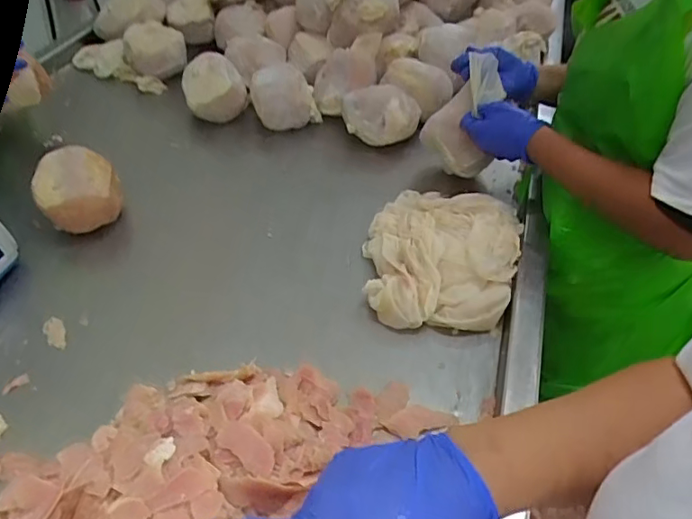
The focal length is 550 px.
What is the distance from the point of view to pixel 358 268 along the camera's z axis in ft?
2.690

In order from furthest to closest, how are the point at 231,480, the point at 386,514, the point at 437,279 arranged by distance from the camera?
the point at 437,279, the point at 231,480, the point at 386,514

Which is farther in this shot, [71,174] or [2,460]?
[71,174]

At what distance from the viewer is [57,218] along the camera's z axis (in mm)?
807

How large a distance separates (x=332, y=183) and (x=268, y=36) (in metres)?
0.533

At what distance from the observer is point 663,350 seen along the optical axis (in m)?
0.831

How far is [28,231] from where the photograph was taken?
2.823 feet

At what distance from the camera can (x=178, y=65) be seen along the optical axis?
1219 millimetres

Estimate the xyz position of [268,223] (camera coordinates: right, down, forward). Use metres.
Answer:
(-0.124, -0.057, 0.876)

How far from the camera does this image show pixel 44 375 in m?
0.671

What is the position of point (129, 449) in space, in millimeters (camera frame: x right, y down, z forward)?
(-218, 191, 552)

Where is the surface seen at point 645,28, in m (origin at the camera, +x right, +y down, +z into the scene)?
(0.336, -0.259, 0.616)

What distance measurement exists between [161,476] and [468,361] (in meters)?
0.367

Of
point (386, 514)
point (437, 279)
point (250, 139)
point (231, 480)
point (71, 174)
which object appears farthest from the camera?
point (250, 139)

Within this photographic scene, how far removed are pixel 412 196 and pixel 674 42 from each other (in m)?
0.402

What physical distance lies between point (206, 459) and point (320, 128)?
2.372ft

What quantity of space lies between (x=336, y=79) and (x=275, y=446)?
799 millimetres

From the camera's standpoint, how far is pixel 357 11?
113.3cm

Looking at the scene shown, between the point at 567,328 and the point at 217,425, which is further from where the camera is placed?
the point at 567,328

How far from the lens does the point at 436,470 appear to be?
1.000 feet

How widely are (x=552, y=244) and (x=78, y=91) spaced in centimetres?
99.9

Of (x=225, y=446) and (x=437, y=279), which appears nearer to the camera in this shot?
(x=225, y=446)

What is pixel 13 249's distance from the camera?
776 millimetres
